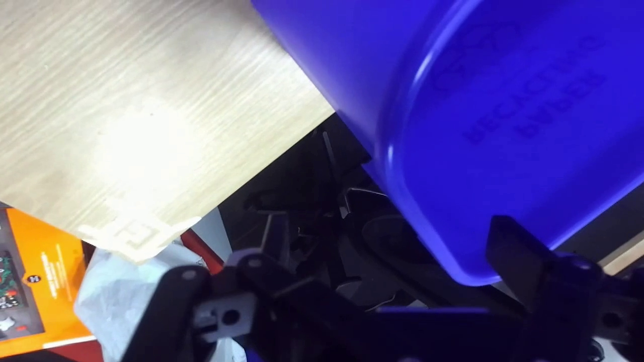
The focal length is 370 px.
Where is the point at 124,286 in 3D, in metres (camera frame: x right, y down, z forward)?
(-0.316, 0.166, 0.592)

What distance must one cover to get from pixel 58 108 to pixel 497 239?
38.4cm

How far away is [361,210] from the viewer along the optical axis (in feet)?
3.64

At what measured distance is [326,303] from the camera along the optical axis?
89mm

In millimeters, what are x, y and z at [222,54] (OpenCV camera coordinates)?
(-102, -131, 379)

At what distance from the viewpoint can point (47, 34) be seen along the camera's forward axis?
12.20 inches

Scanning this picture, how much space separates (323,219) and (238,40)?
2.886 feet

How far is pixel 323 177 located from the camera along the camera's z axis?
4.691ft

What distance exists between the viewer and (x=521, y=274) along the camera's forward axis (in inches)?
5.33

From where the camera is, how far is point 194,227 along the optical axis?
80.9cm

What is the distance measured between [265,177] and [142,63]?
1.13m

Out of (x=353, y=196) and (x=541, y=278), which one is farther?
(x=353, y=196)

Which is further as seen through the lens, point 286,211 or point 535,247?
point 286,211

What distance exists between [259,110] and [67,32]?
0.626 ft

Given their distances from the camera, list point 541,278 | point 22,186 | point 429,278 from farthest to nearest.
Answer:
point 429,278 > point 22,186 > point 541,278

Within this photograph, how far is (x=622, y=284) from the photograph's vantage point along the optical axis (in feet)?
0.37

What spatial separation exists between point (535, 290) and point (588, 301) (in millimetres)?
38

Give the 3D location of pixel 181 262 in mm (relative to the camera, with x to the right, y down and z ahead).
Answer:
(-240, 137, 634)

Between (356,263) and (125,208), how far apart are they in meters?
0.75

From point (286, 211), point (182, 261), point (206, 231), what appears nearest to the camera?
point (182, 261)

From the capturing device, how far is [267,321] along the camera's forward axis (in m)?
0.11

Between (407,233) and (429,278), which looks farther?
(407,233)

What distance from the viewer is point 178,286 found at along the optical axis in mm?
101
